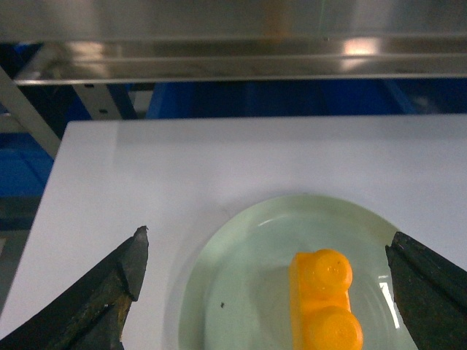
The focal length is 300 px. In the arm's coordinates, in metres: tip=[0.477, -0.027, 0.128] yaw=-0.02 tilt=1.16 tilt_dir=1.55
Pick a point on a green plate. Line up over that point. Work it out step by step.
Green plate: at (236, 298)
Where the gripper would land: (257, 321)
Gap right in the picture ≈ -0.014 m
Gap up in the picture ≈ 0.015 m
Picture right, in the arm's axes = (cos(yaw), sin(yaw)) = (cos(-0.02), sin(-0.02)) = (1.000, -0.020)
Picture up, in the arm's axes = (-sin(yaw), cos(yaw)) = (0.020, 1.000)
Move = gap right × picture right + gap up × picture up = -0.014 × (1.000, -0.020) + 0.015 × (0.020, 1.000) = (-0.014, 0.015) m
Target = tip + move = (0.477, -0.027) + (-0.014, 0.015) = (0.463, -0.012) m
Length of the move = √((-0.014)² + 0.015²) = 0.021 m
Lined up already (within 0.02 m)? 0.021 ≥ 0.02, so no
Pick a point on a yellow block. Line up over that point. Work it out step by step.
Yellow block: at (325, 324)
Where the gripper would land: (257, 321)
Gap right in the picture ≈ 0.034 m
Gap up in the picture ≈ -0.011 m
Picture right, in the arm's axes = (cos(yaw), sin(yaw)) = (cos(-0.02), sin(-0.02)) = (1.000, -0.020)
Picture up, in the arm's axes = (-sin(yaw), cos(yaw)) = (0.020, 1.000)
Move = gap right × picture right + gap up × picture up = 0.034 × (1.000, -0.020) + (-0.011) × (0.020, 1.000) = (0.034, -0.012) m
Target = tip + move = (0.477, -0.027) + (0.034, -0.012) = (0.511, -0.039) m
Length of the move = √(0.034² + (-0.012)²) = 0.036 m
Lined up already (within 0.02 m)? 0.036 ≥ 0.02, so no
